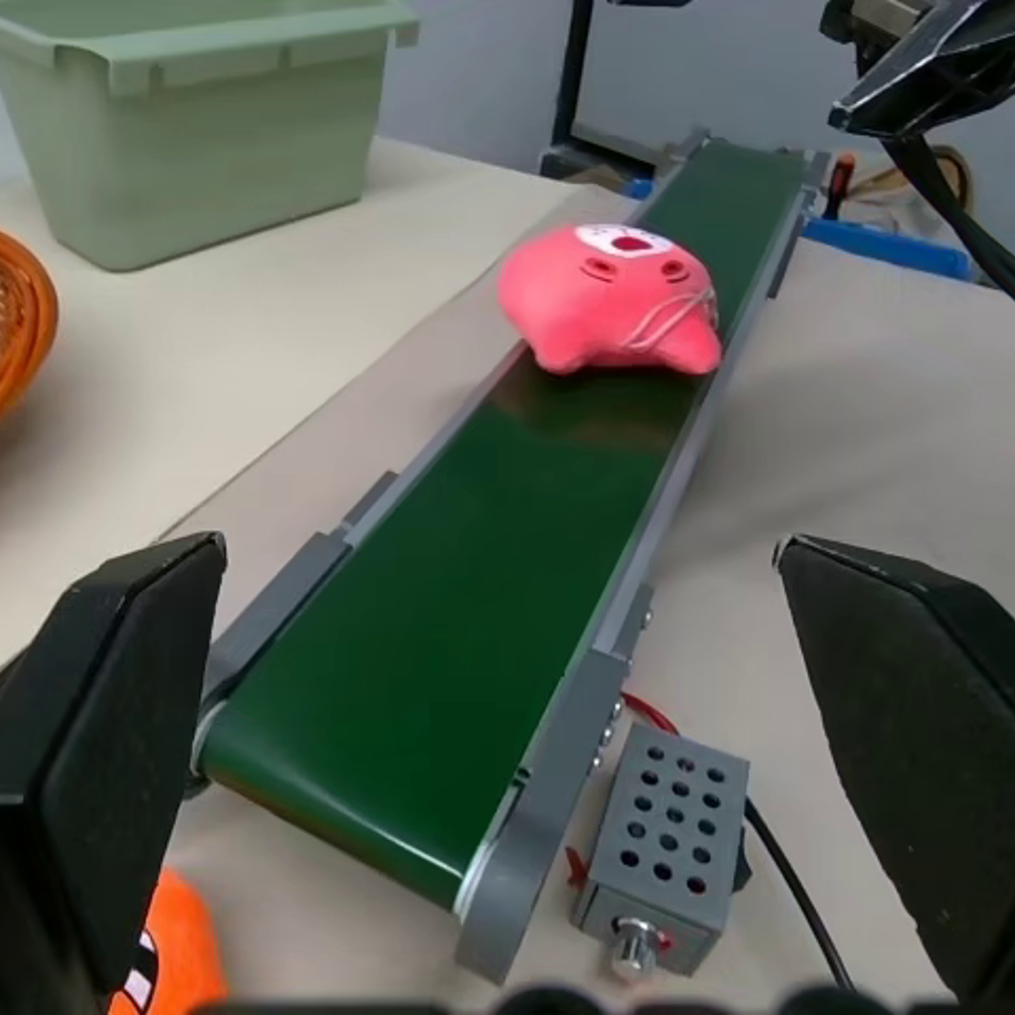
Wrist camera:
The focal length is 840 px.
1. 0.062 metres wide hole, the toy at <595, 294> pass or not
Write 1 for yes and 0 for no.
0
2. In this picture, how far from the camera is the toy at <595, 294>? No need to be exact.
That's 0.33 metres.
